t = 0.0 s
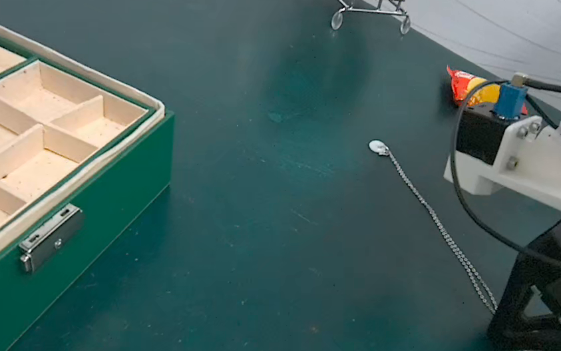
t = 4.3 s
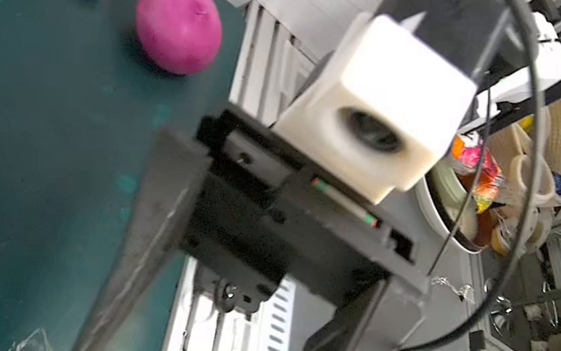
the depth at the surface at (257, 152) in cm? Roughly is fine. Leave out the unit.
17
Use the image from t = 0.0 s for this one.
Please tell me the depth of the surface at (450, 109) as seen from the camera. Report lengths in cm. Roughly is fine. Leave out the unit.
52
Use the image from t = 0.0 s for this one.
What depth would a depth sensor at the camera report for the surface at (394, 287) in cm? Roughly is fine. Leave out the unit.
30
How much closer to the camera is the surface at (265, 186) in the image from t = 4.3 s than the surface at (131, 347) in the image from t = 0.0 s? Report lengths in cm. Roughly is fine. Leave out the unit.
5
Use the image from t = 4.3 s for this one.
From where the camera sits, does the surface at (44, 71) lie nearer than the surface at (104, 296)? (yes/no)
No.
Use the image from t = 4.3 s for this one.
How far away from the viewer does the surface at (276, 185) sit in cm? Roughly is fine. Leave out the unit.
17
